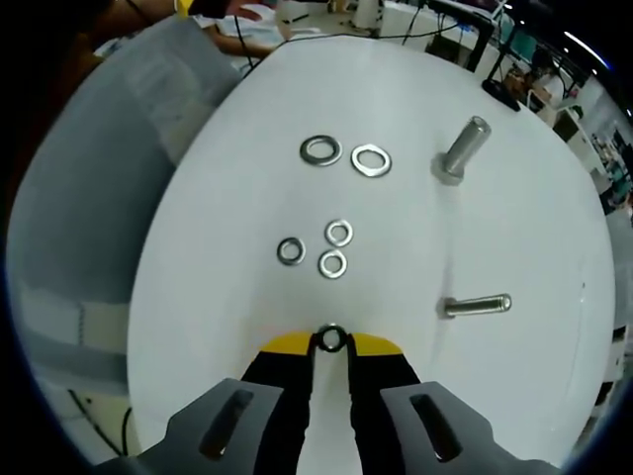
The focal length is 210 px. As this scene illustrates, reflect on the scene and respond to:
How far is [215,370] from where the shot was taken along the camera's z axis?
0.112 meters

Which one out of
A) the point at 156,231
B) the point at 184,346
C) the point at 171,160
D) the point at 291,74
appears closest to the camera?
the point at 184,346

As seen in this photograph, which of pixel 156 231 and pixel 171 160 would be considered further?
pixel 171 160

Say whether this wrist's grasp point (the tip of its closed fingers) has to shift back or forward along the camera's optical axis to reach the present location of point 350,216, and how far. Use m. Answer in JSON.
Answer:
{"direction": "forward", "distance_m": 0.021}

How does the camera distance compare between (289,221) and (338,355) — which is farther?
(289,221)

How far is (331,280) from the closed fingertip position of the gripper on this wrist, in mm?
38

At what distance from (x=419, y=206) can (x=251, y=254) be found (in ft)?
0.426

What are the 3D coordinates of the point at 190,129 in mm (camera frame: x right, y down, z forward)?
(-166, -141, 195)

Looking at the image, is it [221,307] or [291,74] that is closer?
[221,307]

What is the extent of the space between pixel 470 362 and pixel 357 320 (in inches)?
3.98

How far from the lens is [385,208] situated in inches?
5.86

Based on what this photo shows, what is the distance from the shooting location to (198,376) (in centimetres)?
10.9

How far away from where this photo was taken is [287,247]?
0.140 metres

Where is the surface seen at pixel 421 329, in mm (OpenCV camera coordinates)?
(66, 58, 122)

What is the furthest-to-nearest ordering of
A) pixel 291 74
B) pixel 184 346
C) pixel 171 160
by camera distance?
pixel 291 74, pixel 171 160, pixel 184 346

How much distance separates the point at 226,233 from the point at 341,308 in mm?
98

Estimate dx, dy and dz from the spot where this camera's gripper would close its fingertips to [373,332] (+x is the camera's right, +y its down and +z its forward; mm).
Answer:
(28, -5, -3)

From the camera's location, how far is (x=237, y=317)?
125 mm

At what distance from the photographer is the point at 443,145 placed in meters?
0.173

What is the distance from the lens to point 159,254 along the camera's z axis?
5.43 inches

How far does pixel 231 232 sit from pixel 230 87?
254 millimetres

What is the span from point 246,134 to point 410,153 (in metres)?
0.156

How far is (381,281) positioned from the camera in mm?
132

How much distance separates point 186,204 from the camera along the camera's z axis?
0.152 meters

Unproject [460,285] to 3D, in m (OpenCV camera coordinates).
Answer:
(0.102, 0.032, 0.130)

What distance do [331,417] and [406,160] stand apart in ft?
0.681

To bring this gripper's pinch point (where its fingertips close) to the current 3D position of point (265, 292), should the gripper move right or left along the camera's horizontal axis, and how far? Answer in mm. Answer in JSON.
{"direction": "left", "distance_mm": 41}
